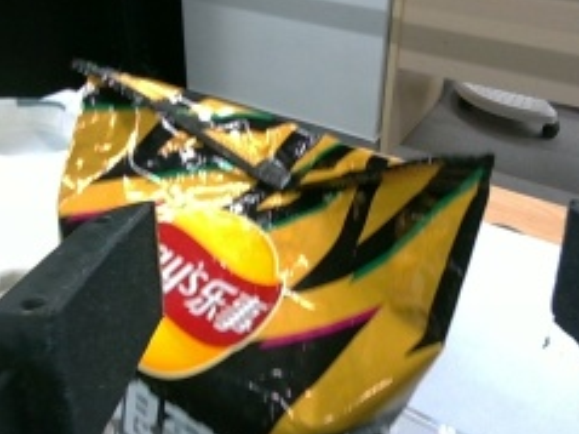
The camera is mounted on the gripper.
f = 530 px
Where in the image do you see the chip bag, and how far from the camera (in inches)? Return JSON. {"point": [287, 233], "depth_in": 7}
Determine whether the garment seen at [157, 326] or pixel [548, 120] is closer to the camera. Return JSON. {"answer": null}
Next, the distance between pixel [415, 83] and pixel [328, 20]. Measure in inches. A rough figure will do. Return JSON. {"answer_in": 16}
How far does pixel [282, 393] lie from the point of view of this shot in inches? A rough figure will do. Return JSON. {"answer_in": 6}
